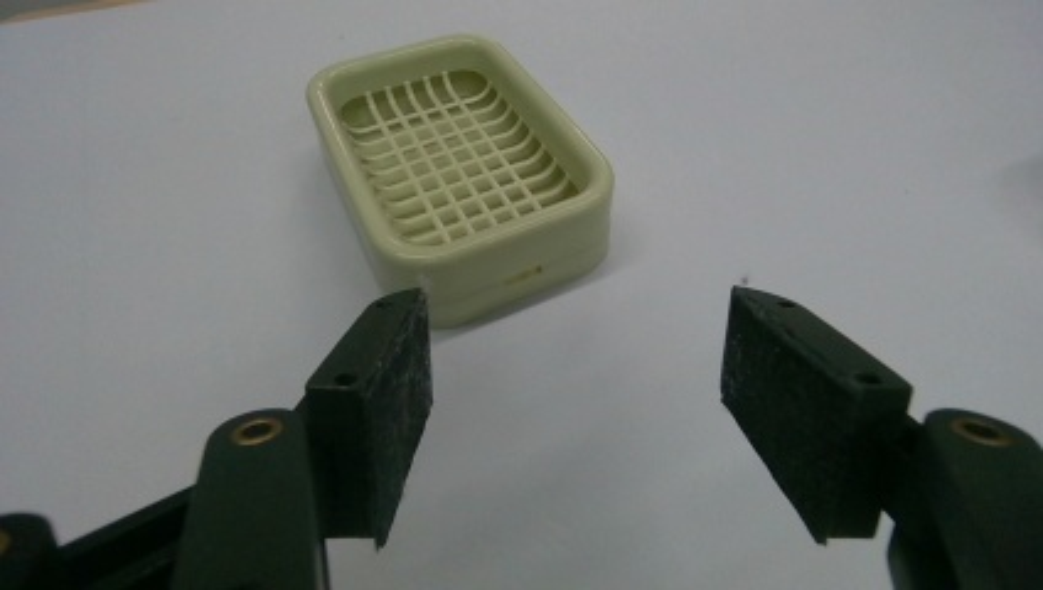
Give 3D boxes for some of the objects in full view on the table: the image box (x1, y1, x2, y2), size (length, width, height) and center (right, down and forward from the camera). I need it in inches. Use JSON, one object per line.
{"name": "pale green soap dish", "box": [307, 37, 613, 327], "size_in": [4.8, 3.3, 1.3], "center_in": [-1.1, -2.0, 8.1]}

